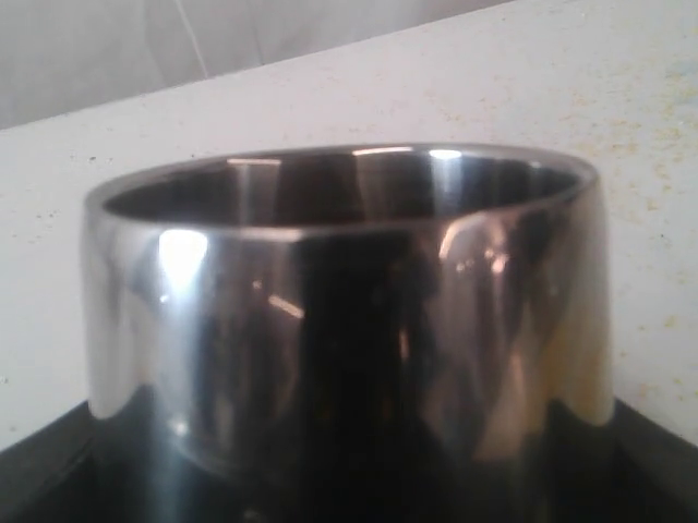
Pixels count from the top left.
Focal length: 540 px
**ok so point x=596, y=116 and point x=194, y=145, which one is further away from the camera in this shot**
point x=194, y=145

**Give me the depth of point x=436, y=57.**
approximately 36.8 cm

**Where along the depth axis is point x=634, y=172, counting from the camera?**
approximately 23.8 cm

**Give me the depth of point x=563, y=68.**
approximately 32.5 cm

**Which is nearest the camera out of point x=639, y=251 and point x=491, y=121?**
point x=639, y=251

